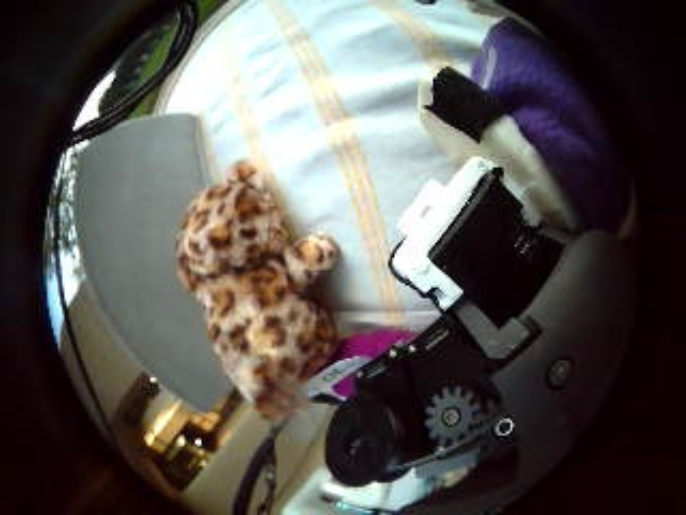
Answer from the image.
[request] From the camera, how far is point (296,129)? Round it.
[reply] 8 centimetres
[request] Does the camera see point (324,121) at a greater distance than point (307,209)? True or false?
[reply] false
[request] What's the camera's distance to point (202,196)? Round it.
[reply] 7 centimetres
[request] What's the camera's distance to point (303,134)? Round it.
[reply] 8 centimetres
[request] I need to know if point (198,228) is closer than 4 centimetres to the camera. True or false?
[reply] false
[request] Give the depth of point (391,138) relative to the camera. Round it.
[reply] 7 centimetres
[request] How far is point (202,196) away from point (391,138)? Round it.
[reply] 11 centimetres
